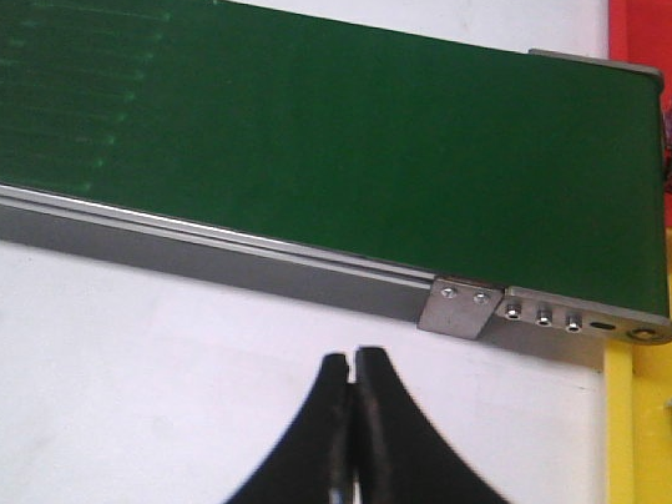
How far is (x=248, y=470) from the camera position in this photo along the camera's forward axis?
1.038 ft

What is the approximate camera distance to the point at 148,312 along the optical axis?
1.157 feet

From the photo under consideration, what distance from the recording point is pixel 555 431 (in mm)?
326

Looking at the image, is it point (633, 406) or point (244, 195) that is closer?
point (244, 195)

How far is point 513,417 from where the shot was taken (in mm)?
329

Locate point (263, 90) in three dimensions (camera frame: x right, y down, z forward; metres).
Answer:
(-0.040, -0.088, 0.334)

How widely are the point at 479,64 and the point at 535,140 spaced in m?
0.06

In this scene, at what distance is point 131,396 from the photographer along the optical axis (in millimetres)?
332

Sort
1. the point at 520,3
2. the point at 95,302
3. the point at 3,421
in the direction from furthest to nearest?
the point at 520,3
the point at 95,302
the point at 3,421

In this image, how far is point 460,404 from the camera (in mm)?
332

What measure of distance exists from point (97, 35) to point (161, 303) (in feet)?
0.51

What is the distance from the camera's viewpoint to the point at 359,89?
336 mm

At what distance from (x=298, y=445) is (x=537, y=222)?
247 mm

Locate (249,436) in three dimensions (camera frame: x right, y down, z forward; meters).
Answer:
(-0.044, 0.095, 0.324)

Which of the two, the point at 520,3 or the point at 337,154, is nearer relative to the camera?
the point at 337,154

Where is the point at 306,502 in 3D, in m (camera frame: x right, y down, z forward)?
(-0.003, 0.027, 0.069)

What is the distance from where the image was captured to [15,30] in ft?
1.15

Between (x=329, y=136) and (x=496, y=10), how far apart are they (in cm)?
22.3

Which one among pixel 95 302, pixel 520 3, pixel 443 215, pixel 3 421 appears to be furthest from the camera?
pixel 520 3

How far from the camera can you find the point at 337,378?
10.0 cm

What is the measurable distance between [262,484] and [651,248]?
0.907 feet

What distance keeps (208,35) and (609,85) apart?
0.23 metres

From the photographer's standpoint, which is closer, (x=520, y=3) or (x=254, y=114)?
(x=254, y=114)
